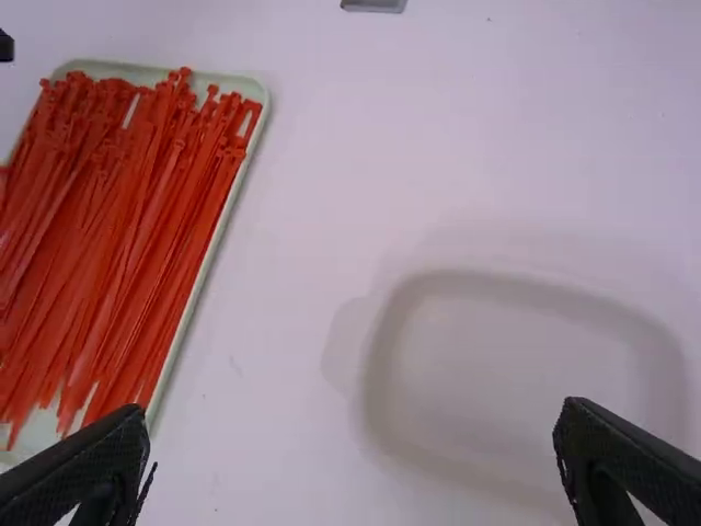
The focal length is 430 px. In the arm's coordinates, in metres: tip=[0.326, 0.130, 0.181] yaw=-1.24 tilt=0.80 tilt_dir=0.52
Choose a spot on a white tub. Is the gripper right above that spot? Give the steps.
White tub: pixel (515, 374)
Where the gripper would land: (418, 416)
Gap right in the picture ≈ 0.067 m
Gap up in the picture ≈ 0.027 m
Picture right, in the arm's axes = (cos(yaw), sin(yaw)) = (cos(-1.24), sin(-1.24)) = (0.325, -0.946)
Picture up, in the arm's axes = (-sin(yaw), cos(yaw)) = (0.946, 0.325)
Move = gap right × picture right + gap up × picture up = 0.067 × (0.325, -0.946) + 0.027 × (0.946, 0.325) = (0.047, -0.055) m
Target = tip + move = (0.326, 0.130) + (0.047, -0.055) = (0.373, 0.075) m
Distance to move = √(0.047² + (-0.055)²) = 0.072 m
Lined up (within 0.02 m)? 0.072 ≥ 0.02, so no
